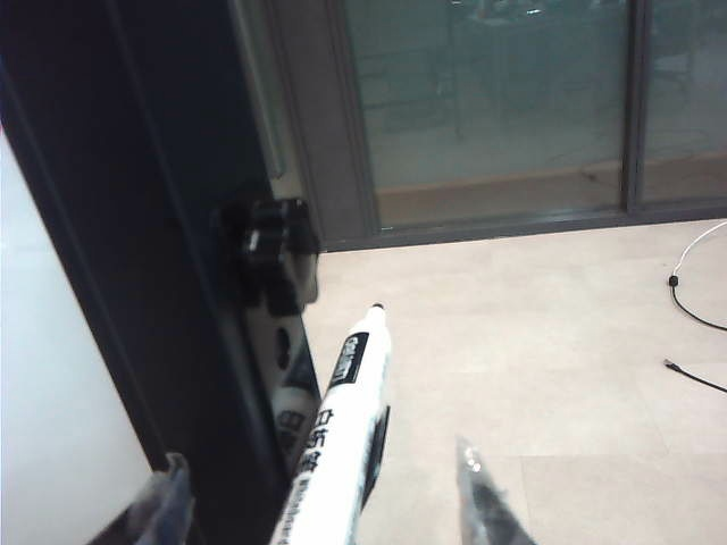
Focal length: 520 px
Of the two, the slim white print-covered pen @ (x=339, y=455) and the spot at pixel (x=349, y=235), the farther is the spot at pixel (x=349, y=235).
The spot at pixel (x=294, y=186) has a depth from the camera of 7.0 feet.
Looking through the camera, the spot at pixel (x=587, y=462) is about 3.7 feet away.
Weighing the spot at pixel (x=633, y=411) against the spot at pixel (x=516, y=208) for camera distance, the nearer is the spot at pixel (x=633, y=411).
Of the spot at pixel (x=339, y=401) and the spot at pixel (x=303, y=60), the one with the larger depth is the spot at pixel (x=303, y=60).
